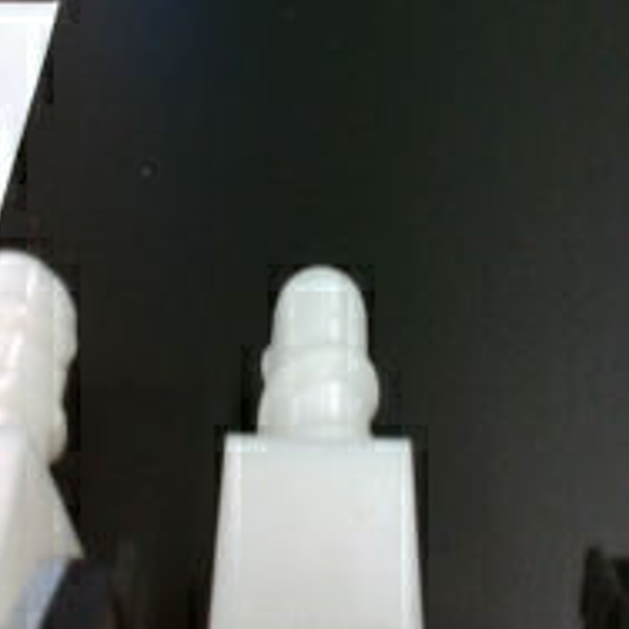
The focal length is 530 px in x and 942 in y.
Estimate the distance that separates the spot at (450, 409) and the spot at (523, 513). Measure in inches. Tell me briefly. Answer: Close to 0.8 inches.
For this image, determine the depth of the spot at (450, 409). Measure in inches. Tell me briefly. Answer: 4.9 inches, roughly.
For this photo, is the spot at (503, 587) or the spot at (132, 339) closer to the camera? Tell me briefly. Answer: The spot at (503, 587), by the look of it.
Depth estimate for the spot at (18, 446), please. Measure in inches. Tell me briefly. Answer: About 3.3 inches.
